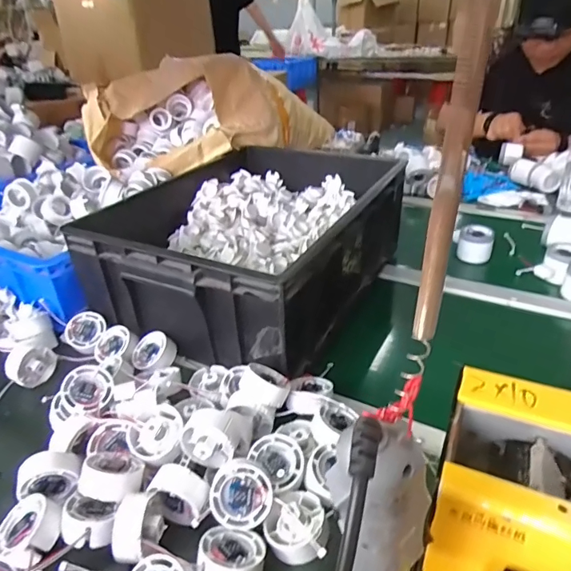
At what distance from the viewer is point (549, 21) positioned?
1.133 m

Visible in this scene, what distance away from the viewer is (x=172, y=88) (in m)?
1.043

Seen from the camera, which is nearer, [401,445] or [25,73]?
[401,445]

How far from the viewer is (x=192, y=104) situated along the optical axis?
1031 mm

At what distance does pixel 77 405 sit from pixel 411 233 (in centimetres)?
88.6

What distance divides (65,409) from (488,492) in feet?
1.433

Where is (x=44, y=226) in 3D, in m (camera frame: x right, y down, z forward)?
(-0.427, -0.104, 0.817)

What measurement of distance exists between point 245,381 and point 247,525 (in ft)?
0.508

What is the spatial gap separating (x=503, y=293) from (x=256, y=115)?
0.621 m

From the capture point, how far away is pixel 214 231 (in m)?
0.772

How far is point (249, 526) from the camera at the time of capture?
0.402m

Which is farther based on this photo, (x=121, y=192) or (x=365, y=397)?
(x=121, y=192)

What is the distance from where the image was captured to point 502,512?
0.278 m

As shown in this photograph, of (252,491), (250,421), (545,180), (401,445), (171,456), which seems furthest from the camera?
(545,180)

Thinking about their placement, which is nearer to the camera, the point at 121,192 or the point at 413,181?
the point at 121,192

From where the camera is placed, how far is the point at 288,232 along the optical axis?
0.775m

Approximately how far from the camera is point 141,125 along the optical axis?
3.413 feet

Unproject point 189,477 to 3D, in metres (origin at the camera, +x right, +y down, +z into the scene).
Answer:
(-0.086, 0.173, 0.416)

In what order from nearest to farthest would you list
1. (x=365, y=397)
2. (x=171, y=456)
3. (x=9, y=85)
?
(x=171, y=456), (x=365, y=397), (x=9, y=85)

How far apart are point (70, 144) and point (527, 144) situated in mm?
1207

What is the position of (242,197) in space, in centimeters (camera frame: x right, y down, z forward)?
(-7.6, -15.7, 82.1)

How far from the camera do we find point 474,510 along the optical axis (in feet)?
0.932

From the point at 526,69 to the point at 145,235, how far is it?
4.095 feet
